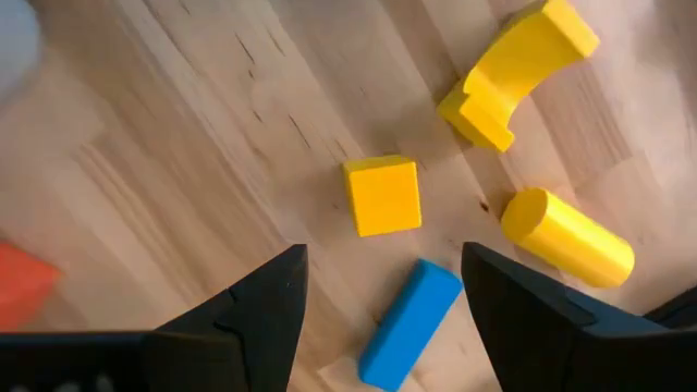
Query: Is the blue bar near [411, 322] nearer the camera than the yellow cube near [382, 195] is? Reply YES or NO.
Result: NO
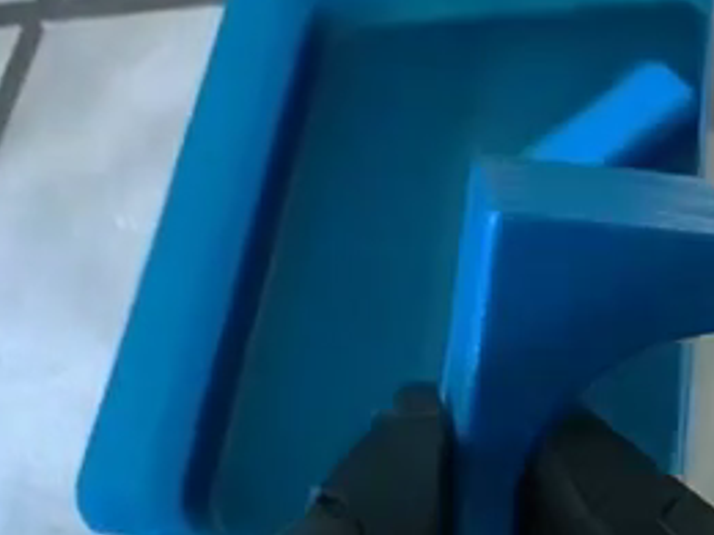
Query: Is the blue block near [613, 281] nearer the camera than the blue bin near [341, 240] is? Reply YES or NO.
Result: YES
